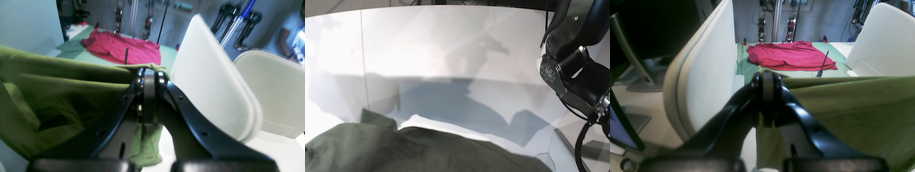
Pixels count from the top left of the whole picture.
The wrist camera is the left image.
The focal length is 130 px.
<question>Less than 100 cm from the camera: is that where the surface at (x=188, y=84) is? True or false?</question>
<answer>True</answer>
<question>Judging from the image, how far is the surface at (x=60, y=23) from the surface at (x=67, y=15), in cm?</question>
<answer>59 cm</answer>
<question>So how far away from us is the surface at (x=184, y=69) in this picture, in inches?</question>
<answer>29 in</answer>
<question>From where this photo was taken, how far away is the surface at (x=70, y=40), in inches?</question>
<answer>43 in</answer>
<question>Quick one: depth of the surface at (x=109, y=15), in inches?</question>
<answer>57 in</answer>
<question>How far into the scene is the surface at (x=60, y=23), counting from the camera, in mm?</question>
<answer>944 mm</answer>
